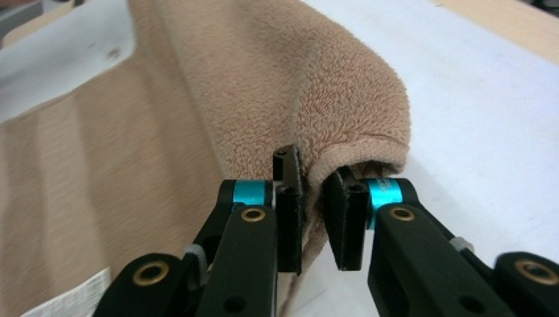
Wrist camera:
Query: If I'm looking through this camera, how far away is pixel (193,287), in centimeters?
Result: Estimated at 6.1 cm.
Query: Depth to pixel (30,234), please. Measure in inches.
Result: The camera is 10.2 in from pixel (30,234).
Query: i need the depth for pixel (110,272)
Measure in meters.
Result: Looks like 0.225 m.
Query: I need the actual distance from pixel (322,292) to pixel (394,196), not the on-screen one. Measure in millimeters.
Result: Straight line: 136 mm.
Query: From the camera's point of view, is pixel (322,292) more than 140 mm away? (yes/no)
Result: Yes
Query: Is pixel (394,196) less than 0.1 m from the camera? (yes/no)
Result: Yes
